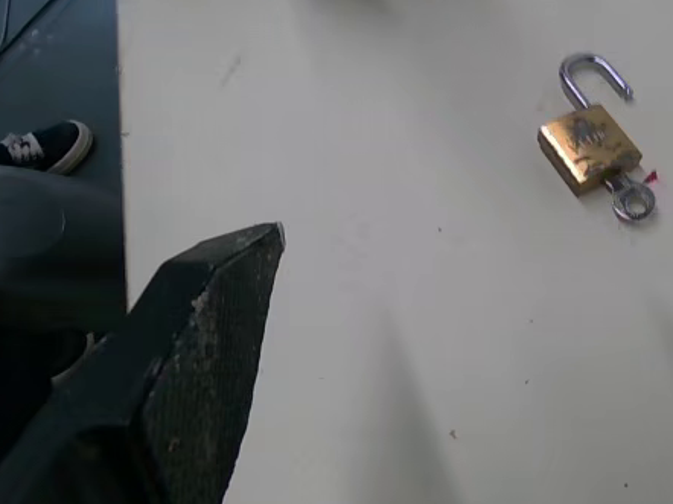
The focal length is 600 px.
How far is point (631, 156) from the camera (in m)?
0.18
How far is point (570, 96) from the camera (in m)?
0.20
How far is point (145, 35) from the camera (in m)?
0.24
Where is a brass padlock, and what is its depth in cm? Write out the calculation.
Location: (590, 149)
Edges: (543, 150), (625, 133)
Apparent span = √((625 − 543)² + (150 − 133)²) = 84 px
Real span ≈ 2.5 cm
Distance from the camera = focal length × real span ÷ apparent span = 600 × 2.5 ÷ 84 = 17.9 cm
